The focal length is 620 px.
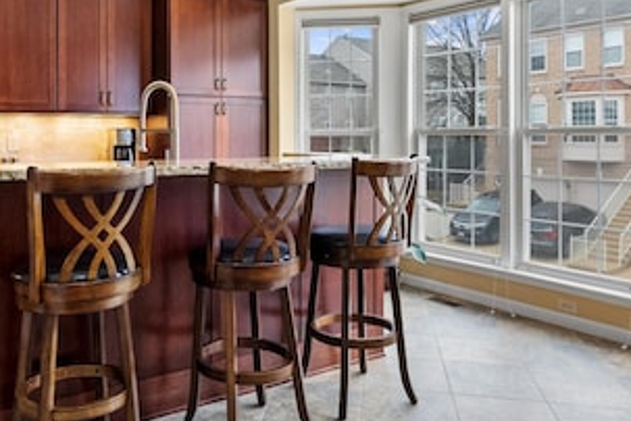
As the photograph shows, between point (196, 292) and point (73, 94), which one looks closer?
point (196, 292)

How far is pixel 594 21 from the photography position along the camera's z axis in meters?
3.91

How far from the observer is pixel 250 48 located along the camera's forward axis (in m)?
4.91

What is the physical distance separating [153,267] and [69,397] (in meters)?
0.58

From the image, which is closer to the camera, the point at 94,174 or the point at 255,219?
the point at 94,174

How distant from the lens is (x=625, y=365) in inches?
139

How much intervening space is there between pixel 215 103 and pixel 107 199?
253cm

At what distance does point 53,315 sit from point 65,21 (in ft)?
9.86

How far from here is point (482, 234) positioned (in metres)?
4.69

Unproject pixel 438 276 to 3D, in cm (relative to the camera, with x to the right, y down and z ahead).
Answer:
(87, 45, 485)

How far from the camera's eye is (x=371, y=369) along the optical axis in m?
3.30

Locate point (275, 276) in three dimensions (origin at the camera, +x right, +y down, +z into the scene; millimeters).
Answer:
(-161, 235, 2363)

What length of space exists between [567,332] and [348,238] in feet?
6.29

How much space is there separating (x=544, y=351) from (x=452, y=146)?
1.67 meters

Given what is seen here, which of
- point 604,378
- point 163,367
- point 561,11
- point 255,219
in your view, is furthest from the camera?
point 561,11

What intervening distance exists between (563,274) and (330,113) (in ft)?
6.65

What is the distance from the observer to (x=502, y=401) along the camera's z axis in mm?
3000

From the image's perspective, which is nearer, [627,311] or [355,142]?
[627,311]

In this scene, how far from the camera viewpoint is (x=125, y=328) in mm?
2106

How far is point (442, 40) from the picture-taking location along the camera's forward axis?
15.5ft

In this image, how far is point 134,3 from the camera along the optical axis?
451 cm

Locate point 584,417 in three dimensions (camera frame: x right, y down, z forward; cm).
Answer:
(108, 83, 288)

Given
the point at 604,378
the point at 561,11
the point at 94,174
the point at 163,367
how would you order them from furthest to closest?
the point at 561,11, the point at 604,378, the point at 163,367, the point at 94,174
